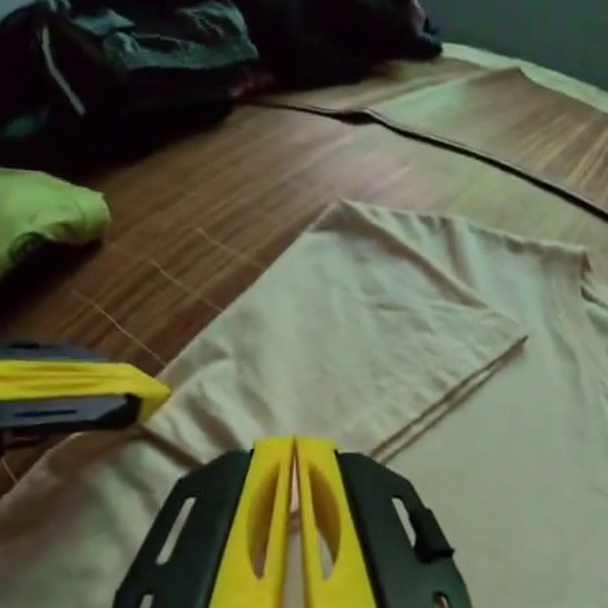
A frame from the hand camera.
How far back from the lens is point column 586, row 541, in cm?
14.1
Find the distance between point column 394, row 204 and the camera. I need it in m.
0.357
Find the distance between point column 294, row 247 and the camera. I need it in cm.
30.4
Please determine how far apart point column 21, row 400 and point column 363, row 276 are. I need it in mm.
219
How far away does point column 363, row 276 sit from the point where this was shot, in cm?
27.8
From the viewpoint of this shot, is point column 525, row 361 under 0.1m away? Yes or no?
No
